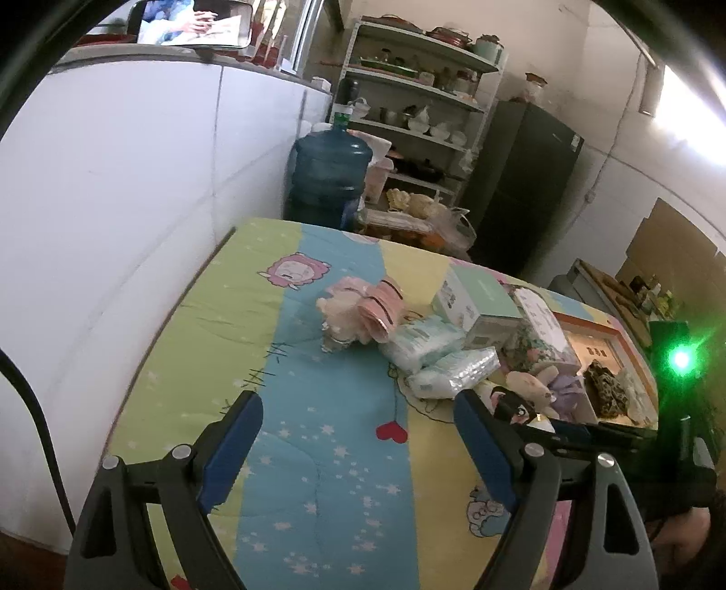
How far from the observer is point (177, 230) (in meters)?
0.251

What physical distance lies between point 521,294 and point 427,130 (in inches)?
67.45

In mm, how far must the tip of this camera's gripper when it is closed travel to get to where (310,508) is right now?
108

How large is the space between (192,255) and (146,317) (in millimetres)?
117

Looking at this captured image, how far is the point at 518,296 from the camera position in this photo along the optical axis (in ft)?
1.057

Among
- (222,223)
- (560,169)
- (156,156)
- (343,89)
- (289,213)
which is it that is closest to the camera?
(156,156)

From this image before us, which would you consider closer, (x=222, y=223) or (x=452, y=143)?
(x=222, y=223)

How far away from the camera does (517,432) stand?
0.556 feet

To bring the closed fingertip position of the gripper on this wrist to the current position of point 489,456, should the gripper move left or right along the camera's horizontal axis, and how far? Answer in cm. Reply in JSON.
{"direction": "right", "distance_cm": 4.3}

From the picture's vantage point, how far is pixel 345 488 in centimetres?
17.6

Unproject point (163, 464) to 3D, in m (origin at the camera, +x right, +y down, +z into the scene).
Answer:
(-0.059, 0.044, 0.059)

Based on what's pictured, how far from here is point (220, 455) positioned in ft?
0.233

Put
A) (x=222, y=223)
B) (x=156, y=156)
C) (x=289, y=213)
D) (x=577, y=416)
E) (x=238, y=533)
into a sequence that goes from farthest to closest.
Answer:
1. (x=289, y=213)
2. (x=222, y=223)
3. (x=577, y=416)
4. (x=156, y=156)
5. (x=238, y=533)

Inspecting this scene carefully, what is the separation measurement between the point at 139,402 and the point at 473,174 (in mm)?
2367

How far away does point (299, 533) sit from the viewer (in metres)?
0.144

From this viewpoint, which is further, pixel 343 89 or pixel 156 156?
pixel 343 89

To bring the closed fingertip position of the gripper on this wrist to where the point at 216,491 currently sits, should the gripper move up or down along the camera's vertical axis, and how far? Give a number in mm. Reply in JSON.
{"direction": "down", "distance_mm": 17}

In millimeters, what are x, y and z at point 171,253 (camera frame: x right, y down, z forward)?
(-207, -70, 250)

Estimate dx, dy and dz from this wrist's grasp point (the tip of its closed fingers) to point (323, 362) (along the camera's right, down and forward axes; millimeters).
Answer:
(-34, 7, 124)

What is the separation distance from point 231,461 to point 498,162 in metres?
2.102

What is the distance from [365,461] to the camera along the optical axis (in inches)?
7.68

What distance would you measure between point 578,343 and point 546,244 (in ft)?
6.617

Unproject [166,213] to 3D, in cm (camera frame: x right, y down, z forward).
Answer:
(-19.8, -10.6, 21.9)

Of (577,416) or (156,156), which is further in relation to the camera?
(577,416)

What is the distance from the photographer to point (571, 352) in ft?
0.847

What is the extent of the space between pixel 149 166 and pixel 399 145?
203.5 centimetres

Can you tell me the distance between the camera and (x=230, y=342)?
24.6cm
